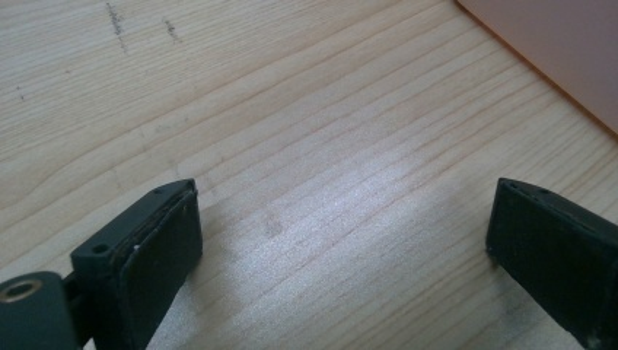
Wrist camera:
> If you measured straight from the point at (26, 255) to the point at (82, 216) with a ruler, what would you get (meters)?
0.02
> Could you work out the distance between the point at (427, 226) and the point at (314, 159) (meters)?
0.05
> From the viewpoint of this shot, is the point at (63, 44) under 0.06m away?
No.
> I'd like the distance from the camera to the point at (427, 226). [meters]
0.11
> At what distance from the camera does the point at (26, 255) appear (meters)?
0.10
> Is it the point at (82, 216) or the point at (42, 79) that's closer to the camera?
point at (82, 216)
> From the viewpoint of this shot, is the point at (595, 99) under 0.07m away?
No.
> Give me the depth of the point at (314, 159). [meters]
0.12
